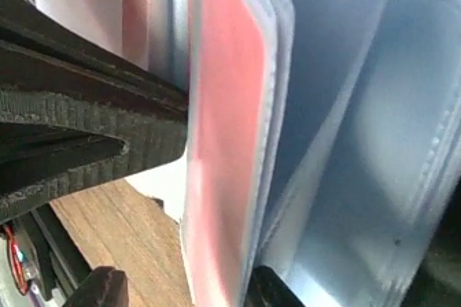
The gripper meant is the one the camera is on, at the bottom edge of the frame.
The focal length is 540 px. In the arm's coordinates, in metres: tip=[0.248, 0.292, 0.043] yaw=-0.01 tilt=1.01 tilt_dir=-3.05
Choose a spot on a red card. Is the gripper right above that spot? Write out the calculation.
Red card: pixel (231, 158)
Going straight down, the gripper lands at: (236, 269)
Error right in the picture: about -0.004 m
Error up in the picture: about 0.023 m
Picture right, in the arm's axes = (cos(yaw), sin(yaw)) = (cos(-0.01), sin(-0.01)) = (1.000, -0.010)
Picture up, in the arm's axes = (-sin(yaw), cos(yaw)) = (0.010, 1.000)
Move = error right * picture right + error up * picture up = -0.004 * (1.000, -0.010) + 0.023 * (0.010, 1.000) = (-0.004, 0.023) m
New position = tip + move = (0.248, 0.292) + (-0.004, 0.023) = (0.244, 0.315) m
Length of the move = sqrt((-0.004)^2 + 0.023^2) = 0.023 m
Lined up (within 0.02 m)? 0.023 >= 0.02, so no
